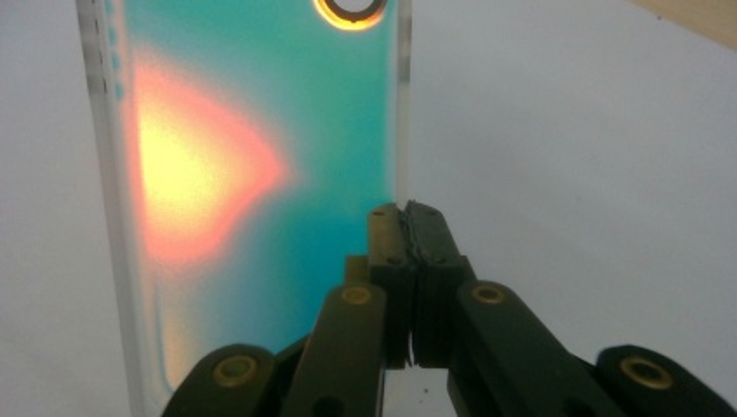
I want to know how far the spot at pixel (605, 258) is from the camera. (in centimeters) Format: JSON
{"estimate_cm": 18.5}

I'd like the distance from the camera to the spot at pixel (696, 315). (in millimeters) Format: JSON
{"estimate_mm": 176}

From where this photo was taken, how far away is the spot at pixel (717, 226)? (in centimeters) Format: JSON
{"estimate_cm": 18.9}

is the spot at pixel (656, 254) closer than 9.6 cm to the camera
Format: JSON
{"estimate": false}

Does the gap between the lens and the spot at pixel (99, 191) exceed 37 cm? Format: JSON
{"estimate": false}

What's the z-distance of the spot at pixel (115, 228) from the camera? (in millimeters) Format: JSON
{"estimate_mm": 190}

